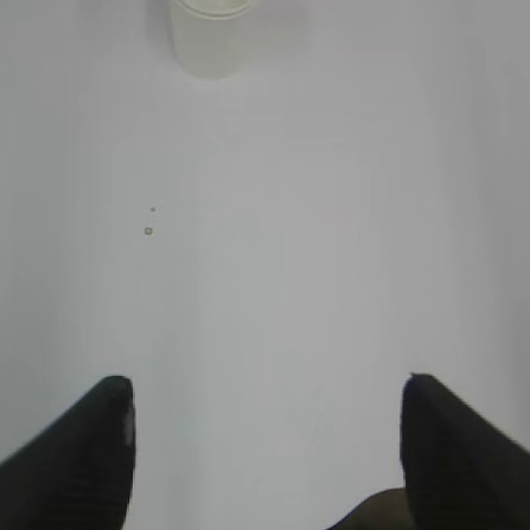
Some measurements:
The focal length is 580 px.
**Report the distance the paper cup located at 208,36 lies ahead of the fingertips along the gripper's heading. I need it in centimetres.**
34.8 cm.

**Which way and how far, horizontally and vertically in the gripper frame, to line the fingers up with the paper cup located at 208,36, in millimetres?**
41 mm to the left and 76 mm up.

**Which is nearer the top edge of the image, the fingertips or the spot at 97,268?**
The spot at 97,268.

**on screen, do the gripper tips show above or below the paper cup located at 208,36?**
Below.

